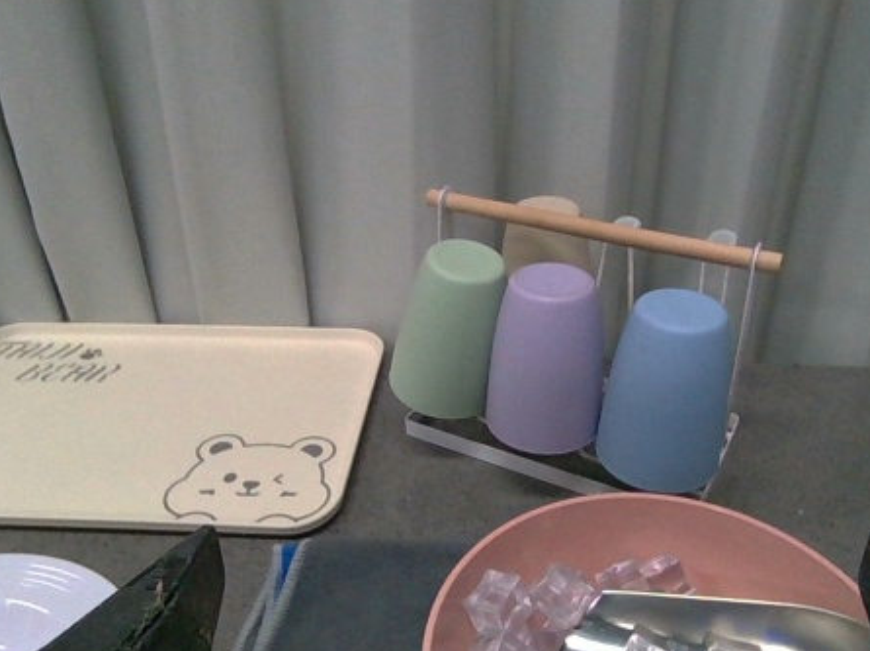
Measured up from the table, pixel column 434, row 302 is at 5.5 inches.
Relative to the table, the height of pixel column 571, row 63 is 10.1 inches.
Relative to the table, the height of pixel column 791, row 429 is 0.0 inches.
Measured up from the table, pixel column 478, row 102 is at 8.9 inches.
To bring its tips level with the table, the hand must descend 11.1 inches.
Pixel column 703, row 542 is 3.3 inches above the table.
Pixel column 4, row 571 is 1.3 inches above the table.
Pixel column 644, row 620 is 3.5 inches above the table.
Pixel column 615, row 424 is 3.4 inches above the table.
